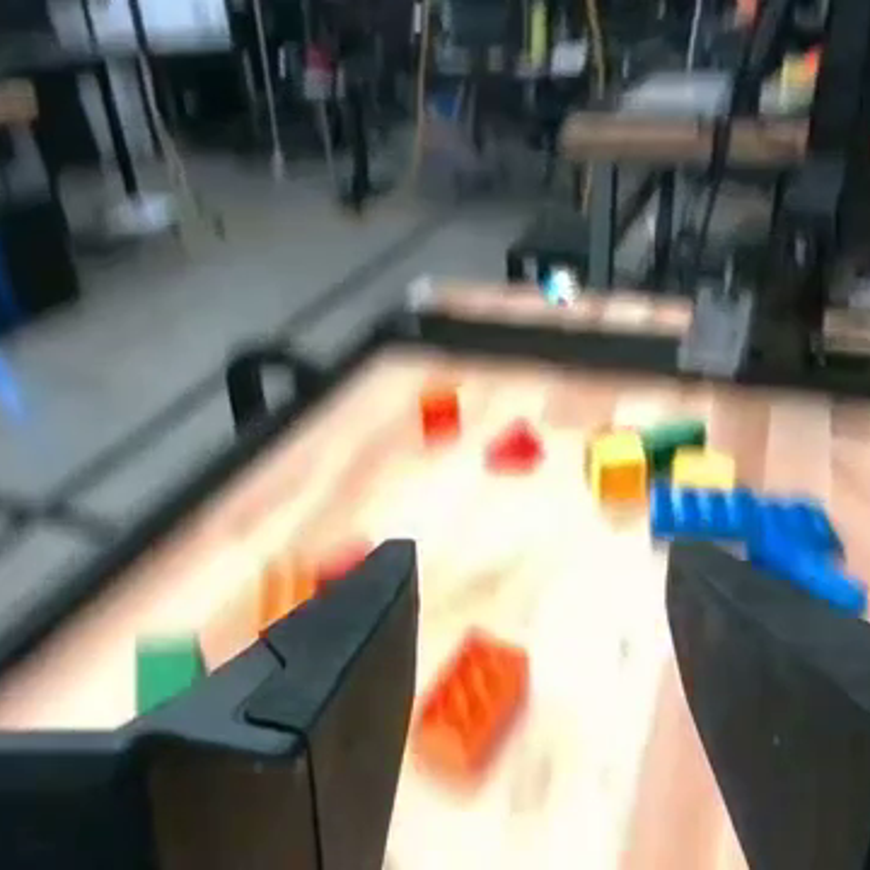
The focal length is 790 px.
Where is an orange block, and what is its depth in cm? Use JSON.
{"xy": [474, 699], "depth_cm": 35.5}
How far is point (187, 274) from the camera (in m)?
4.126
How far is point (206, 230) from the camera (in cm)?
482.5
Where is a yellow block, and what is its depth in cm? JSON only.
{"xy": [699, 467], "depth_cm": 51.9}
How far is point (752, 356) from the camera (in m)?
0.662
